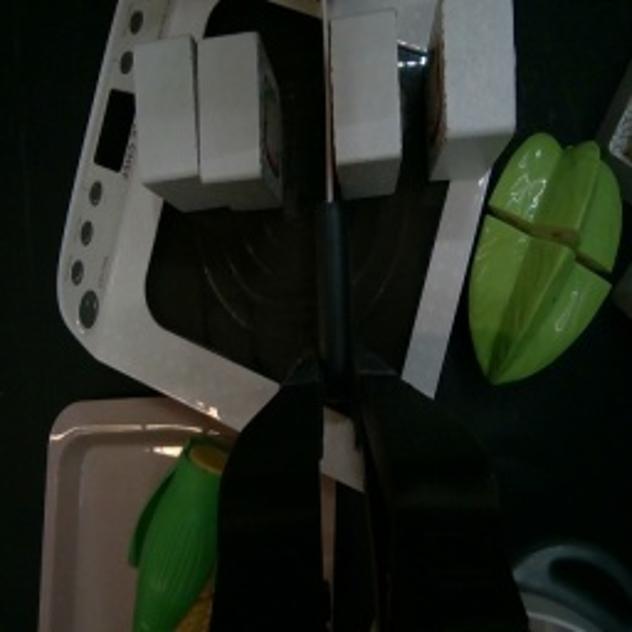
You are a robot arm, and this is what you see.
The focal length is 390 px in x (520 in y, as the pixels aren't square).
the spot at pixel x=82, y=573 z-depth ... 20 cm
closer to viewer the scale located at x=99, y=223 vs the spot at pixel x=40, y=403 ... the scale located at x=99, y=223
the spot at pixel x=408, y=213 depth (from camera) ... 15 cm
dist the spot at pixel x=225, y=80 to the scale located at x=99, y=223 ... 9 cm
